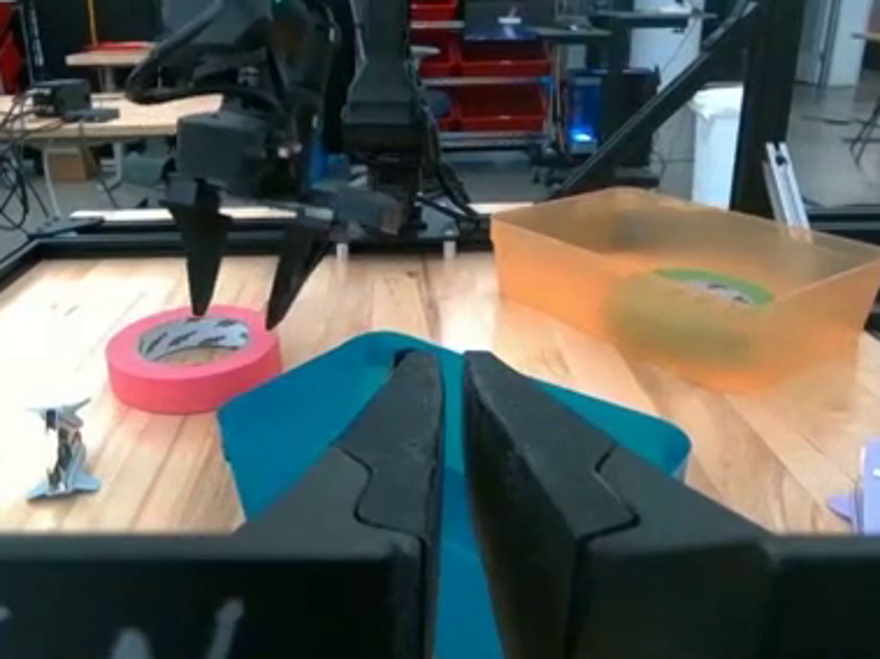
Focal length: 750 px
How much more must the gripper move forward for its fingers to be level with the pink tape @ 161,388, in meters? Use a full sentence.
The fingertips would draw level with the pink tape @ 161,388 after a forward move of 0.317 meters.
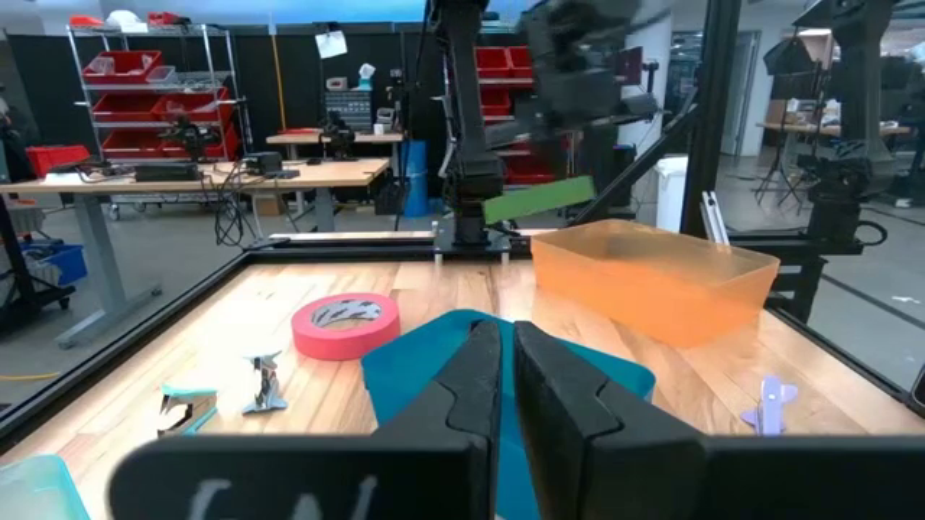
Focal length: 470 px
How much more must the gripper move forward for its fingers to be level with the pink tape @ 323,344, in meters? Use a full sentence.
The fingertips would draw level with the pink tape @ 323,344 after a forward move of 0.318 meters.
